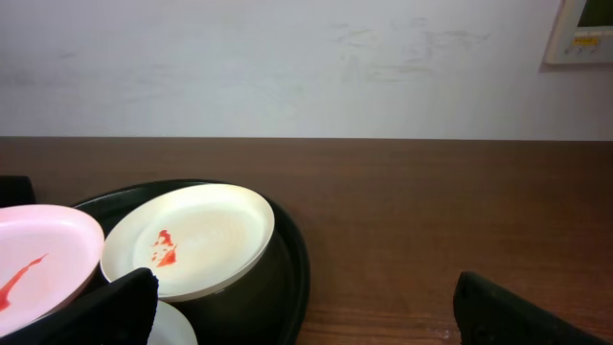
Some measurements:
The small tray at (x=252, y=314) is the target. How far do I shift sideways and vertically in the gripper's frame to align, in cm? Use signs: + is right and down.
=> -4.7, 16.2
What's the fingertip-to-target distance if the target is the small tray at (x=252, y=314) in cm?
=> 21.2
